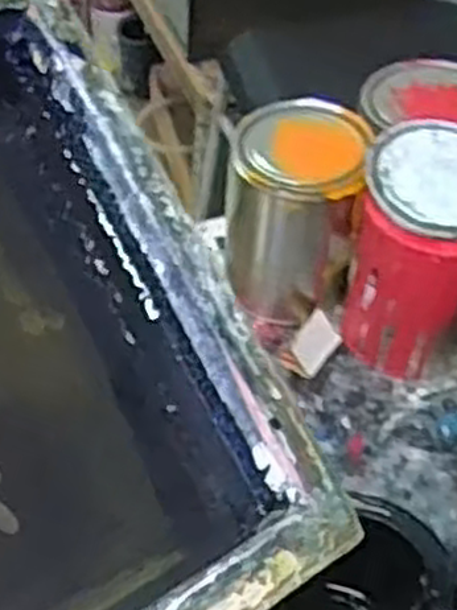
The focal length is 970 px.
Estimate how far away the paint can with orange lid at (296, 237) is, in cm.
79.1
